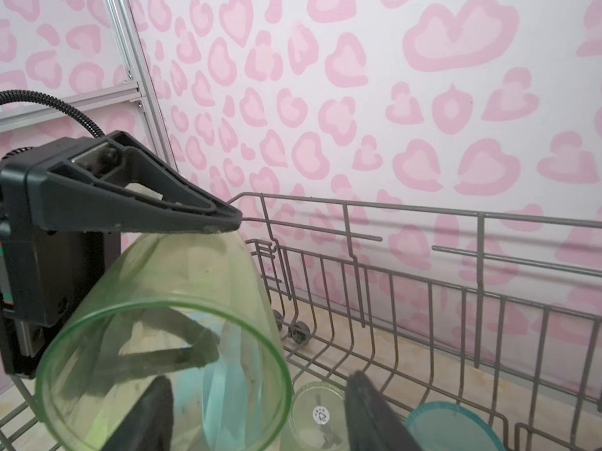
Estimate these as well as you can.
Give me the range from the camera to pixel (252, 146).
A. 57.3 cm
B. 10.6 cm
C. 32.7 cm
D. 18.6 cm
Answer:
A
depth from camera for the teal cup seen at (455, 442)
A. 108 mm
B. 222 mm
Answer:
B
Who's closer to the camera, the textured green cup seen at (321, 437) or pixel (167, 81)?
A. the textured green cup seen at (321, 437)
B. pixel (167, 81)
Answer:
A
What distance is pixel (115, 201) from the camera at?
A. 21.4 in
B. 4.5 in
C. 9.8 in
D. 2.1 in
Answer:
B
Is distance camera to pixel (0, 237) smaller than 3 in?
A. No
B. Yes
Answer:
A
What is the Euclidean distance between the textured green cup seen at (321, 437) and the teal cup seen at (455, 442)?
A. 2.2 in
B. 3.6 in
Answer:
B
